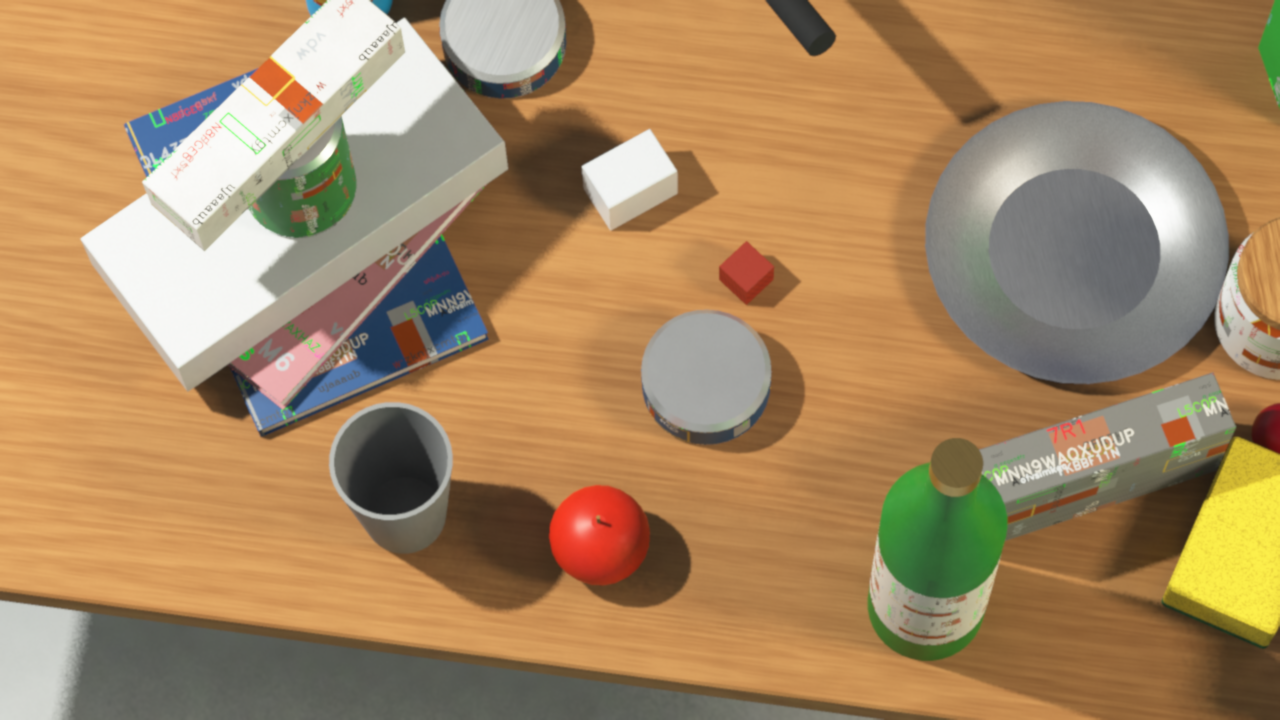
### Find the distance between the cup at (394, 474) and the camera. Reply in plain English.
The cup at (394, 474) sits about 2.39 metres away.

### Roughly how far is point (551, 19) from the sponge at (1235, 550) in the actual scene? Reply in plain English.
About 0.58 metres apart.

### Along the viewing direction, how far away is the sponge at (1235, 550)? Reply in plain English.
The depth is 2.33 metres.

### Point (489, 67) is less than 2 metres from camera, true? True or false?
False.

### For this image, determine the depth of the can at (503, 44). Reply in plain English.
That's 2.46 metres.

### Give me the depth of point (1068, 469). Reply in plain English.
Its depth is about 2.30 metres.

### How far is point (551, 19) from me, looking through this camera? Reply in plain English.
Its depth is about 2.47 metres.

